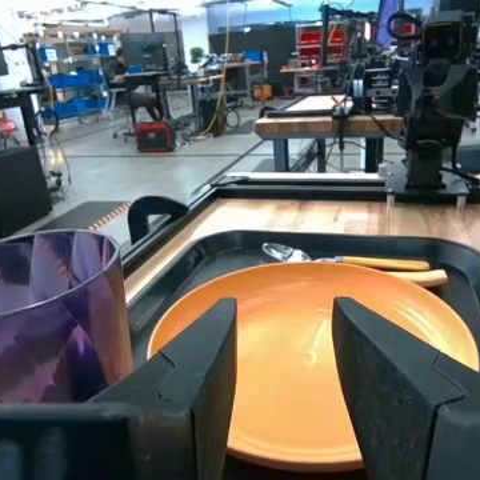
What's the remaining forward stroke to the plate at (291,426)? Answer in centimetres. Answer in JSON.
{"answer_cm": 13.5}
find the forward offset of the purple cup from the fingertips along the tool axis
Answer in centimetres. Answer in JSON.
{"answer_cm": 4.2}
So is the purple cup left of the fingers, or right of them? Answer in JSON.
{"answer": "left"}
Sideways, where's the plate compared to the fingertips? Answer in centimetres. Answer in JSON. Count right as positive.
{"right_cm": 1.7}
